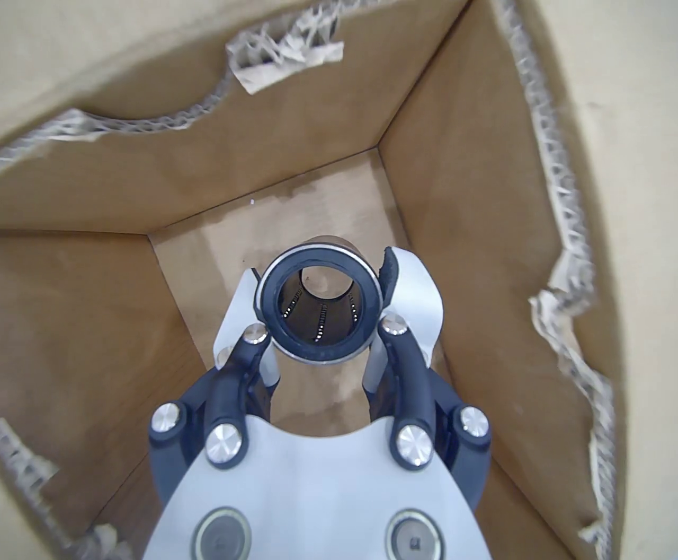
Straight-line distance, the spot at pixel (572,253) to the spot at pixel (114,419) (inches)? About 8.9 inches.
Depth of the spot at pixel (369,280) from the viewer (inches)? About 3.8 inches.
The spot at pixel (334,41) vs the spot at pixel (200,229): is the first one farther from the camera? No
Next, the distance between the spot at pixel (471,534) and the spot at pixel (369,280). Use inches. ~2.8 inches
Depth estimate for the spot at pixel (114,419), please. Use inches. About 5.2 inches.
